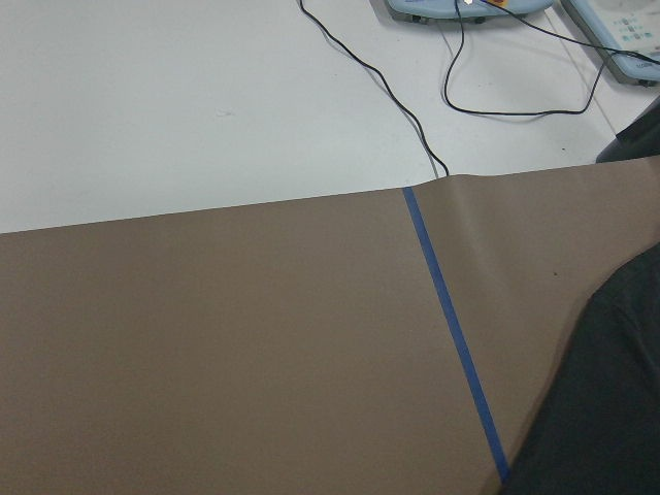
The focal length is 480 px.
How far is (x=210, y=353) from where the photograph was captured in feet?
1.253

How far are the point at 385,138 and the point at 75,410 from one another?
1.548 feet

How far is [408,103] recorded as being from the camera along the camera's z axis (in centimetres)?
67.6

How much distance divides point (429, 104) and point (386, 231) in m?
0.308

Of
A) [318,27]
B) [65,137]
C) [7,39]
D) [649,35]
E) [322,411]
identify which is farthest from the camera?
[649,35]

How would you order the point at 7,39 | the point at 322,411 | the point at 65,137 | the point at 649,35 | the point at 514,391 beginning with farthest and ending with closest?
the point at 649,35 > the point at 7,39 > the point at 65,137 > the point at 514,391 > the point at 322,411

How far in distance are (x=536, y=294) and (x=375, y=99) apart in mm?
357

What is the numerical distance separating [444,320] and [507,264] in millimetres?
92

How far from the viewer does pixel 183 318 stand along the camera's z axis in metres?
0.390

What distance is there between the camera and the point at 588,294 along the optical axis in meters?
0.460

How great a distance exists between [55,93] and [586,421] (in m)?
0.671

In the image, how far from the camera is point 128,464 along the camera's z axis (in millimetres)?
340

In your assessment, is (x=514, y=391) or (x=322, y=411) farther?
(x=514, y=391)

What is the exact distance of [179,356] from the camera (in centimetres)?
37.7

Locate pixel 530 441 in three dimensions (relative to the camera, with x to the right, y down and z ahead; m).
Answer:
(0.161, 0.154, 0.386)

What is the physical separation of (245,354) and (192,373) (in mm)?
43

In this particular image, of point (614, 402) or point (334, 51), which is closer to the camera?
point (614, 402)

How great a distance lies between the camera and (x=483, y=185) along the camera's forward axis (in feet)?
1.621

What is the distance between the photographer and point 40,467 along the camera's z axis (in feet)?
1.085

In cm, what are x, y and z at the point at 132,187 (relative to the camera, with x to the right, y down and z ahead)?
(-22.6, -7.2, 54.7)

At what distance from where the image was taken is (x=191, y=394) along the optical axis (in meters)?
0.366

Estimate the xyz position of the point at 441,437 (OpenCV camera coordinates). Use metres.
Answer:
(0.088, 0.149, 0.381)

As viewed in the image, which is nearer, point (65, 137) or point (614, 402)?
point (614, 402)
